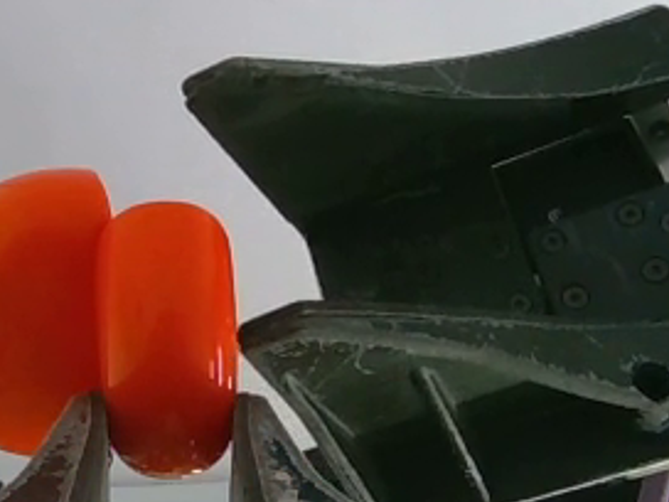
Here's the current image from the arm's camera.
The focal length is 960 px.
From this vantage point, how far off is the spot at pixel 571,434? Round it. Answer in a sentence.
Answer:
The z-distance from the camera to the spot at pixel 571,434 is 21 centimetres.
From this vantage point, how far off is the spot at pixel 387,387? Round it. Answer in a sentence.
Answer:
The z-distance from the camera to the spot at pixel 387,387 is 19 centimetres.
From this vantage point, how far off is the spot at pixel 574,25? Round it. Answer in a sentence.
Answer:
The z-distance from the camera to the spot at pixel 574,25 is 83 centimetres.
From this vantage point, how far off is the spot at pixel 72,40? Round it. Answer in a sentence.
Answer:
The z-distance from the camera to the spot at pixel 72,40 is 70 centimetres.
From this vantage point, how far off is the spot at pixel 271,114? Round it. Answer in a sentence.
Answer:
The z-distance from the camera to the spot at pixel 271,114 is 20 centimetres.
